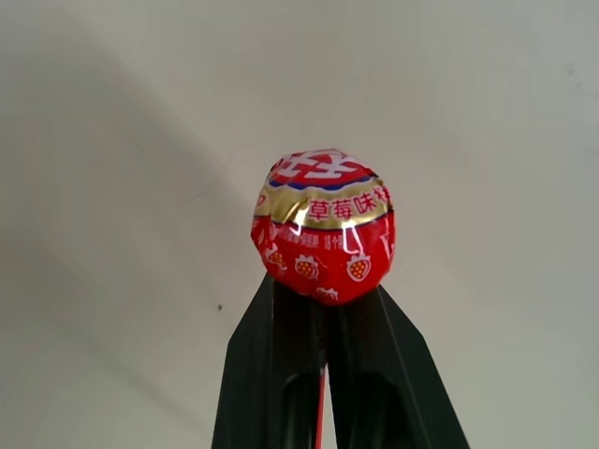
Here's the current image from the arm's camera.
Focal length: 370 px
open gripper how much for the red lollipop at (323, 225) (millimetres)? Around 29 millimetres across.
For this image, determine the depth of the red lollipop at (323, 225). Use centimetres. 6.5 centimetres or so.
